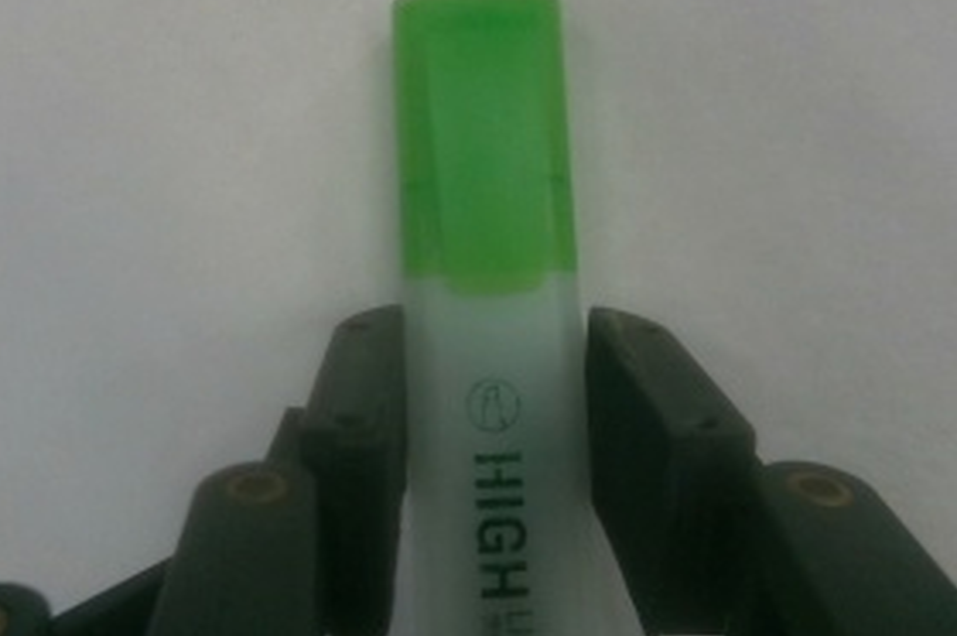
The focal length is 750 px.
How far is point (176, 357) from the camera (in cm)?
11.2
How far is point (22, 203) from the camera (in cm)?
11.3
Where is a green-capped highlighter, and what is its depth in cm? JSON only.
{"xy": [493, 309], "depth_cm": 8.1}
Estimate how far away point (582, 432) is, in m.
0.084
